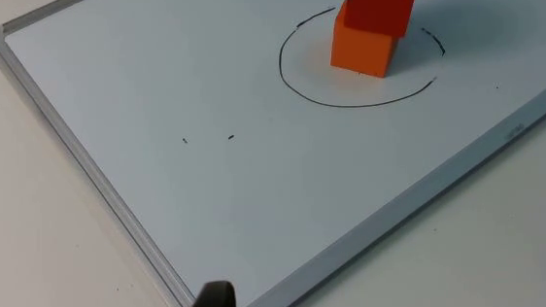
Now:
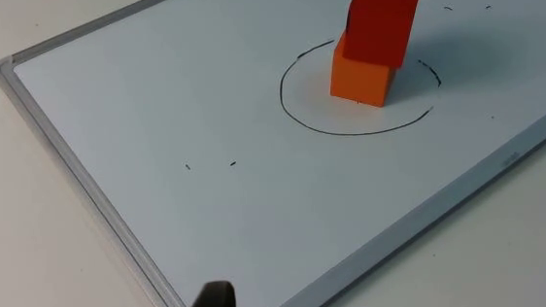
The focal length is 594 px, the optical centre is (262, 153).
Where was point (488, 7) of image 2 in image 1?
out of view
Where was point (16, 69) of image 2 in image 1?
[6, 39]
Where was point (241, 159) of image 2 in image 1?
[239, 134]
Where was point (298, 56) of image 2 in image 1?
[298, 25]
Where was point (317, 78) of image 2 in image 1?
[317, 47]
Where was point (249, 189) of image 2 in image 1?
[247, 163]
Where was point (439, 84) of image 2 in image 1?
[443, 52]
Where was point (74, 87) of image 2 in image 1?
[67, 57]
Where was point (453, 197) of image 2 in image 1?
[455, 171]
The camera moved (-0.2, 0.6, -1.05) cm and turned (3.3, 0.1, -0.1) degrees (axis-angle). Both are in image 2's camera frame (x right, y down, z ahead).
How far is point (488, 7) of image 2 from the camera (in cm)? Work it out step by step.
In image 1: out of view, so can't triangulate
Estimated depth ≈ 62.8 cm
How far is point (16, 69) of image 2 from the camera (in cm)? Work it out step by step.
In image 1: (6, 39)
Lens distortion: small
Without the rotation = (6, 39) rotated by (-3.3, -0.1, 0.1) degrees = (7, 74)
Disparity in x = 7 - 16 = -9 px, too small to triangulate
Estimated depth ≈ 58.7 cm
